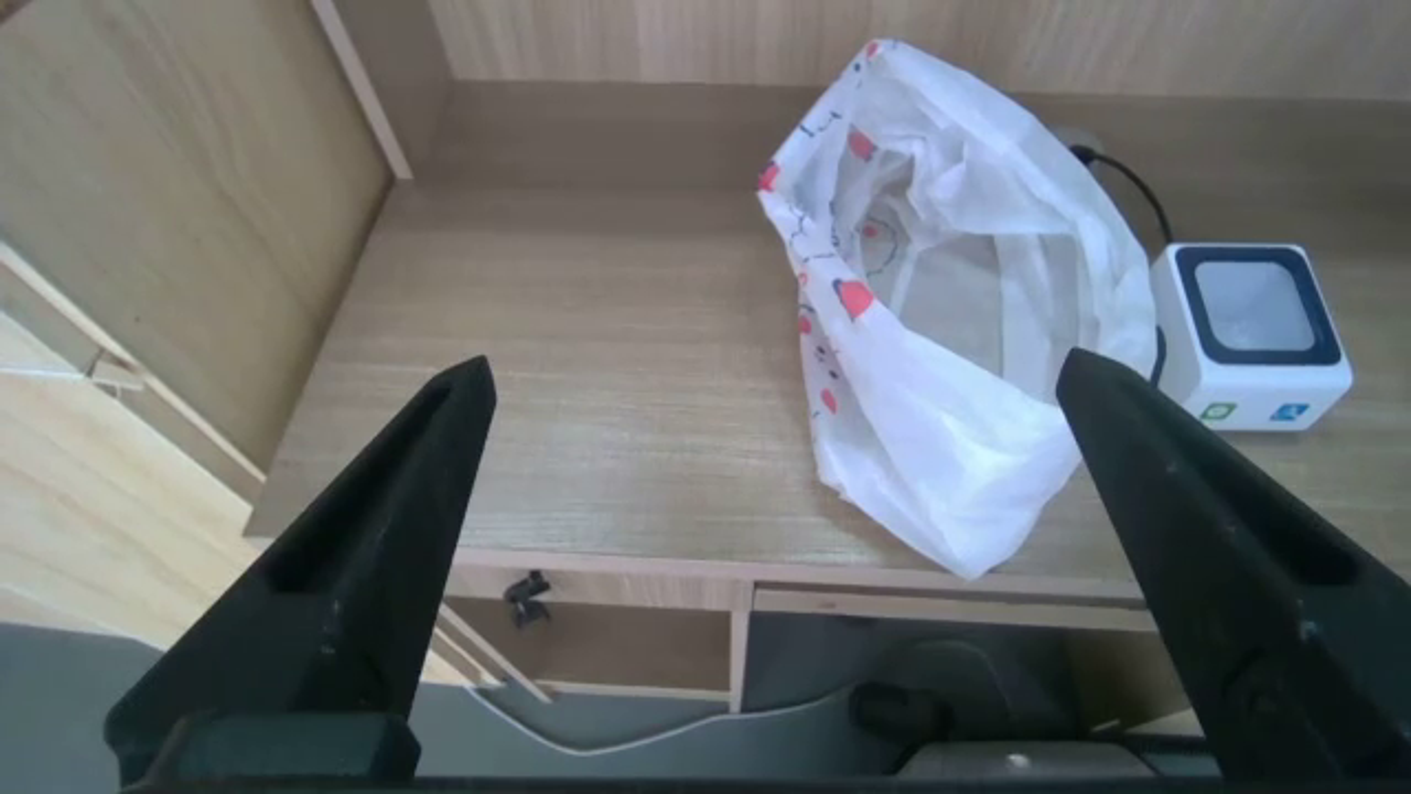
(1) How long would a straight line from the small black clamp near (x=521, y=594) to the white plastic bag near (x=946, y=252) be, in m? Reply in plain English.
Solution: roughly 0.387 metres
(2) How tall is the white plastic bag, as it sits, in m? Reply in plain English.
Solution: It stands 0.118 metres high.
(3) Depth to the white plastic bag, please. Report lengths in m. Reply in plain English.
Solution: 0.545 metres, roughly.
